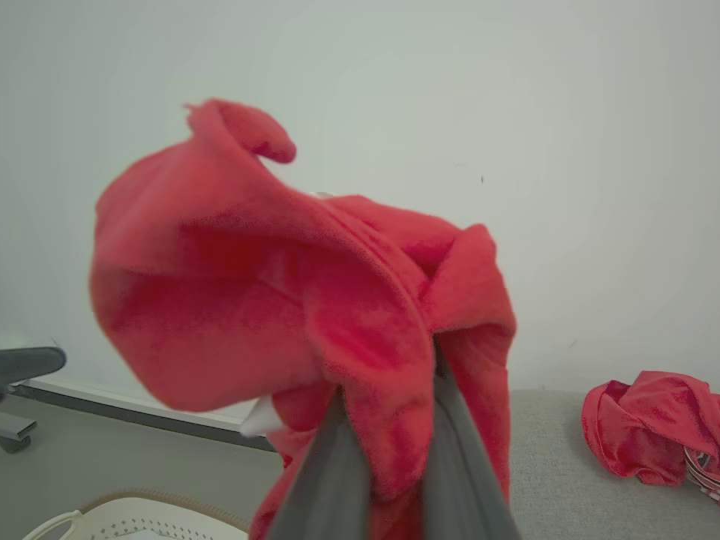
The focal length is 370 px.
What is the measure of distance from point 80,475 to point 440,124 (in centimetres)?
92.7

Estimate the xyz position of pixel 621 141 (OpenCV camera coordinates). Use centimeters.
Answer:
(34.4, -17.2, 45.2)

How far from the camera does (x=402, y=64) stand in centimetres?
50.9

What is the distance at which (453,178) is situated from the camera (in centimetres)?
52.9

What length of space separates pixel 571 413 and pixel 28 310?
1089mm

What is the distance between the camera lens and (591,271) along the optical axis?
50.6 centimetres

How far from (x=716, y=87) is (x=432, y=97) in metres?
0.36

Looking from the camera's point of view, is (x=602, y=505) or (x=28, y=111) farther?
(x=28, y=111)

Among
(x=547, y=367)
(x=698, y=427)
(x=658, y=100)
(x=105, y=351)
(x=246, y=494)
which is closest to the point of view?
(x=698, y=427)

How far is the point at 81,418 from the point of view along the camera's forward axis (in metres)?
0.88

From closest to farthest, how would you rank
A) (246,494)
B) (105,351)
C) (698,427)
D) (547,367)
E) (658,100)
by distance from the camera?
(698,427)
(658,100)
(547,367)
(246,494)
(105,351)

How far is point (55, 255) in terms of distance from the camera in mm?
789

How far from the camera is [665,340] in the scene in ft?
1.64

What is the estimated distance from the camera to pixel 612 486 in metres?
0.29

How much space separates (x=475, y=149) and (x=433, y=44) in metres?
0.14

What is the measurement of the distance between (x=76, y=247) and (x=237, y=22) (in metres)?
0.53

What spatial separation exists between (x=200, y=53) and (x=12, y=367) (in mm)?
570

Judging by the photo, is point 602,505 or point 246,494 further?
point 246,494

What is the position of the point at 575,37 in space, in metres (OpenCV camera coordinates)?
(0.268, -0.292, 0.439)

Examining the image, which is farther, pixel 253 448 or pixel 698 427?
pixel 253 448

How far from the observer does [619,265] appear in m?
0.49

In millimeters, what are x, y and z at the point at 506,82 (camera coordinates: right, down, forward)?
(192, -247, 477)

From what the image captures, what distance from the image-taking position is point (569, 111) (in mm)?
462
